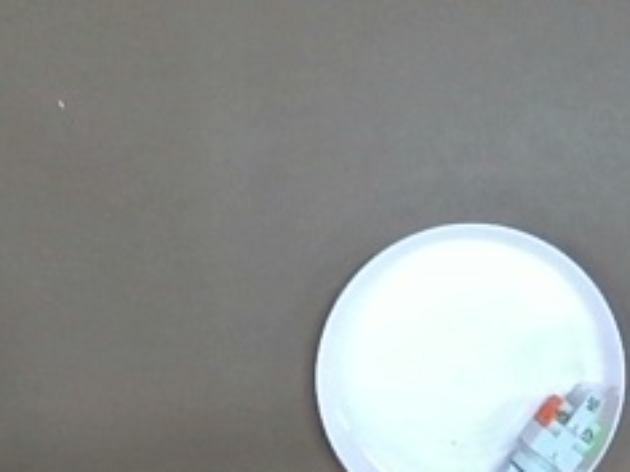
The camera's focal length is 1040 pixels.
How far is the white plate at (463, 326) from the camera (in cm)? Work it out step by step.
Physical size ≈ 18.3 cm
Opposite edges: (316, 377), (623, 377)
Size in pixels = 623 − 316 = 307 px
Depth = focal length × physical size ÷ size in pixels = 1040 × 18.3 ÷ 307 = 62.0 cm
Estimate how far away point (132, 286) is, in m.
0.634
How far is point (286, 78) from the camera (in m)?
0.623
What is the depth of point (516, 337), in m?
0.628
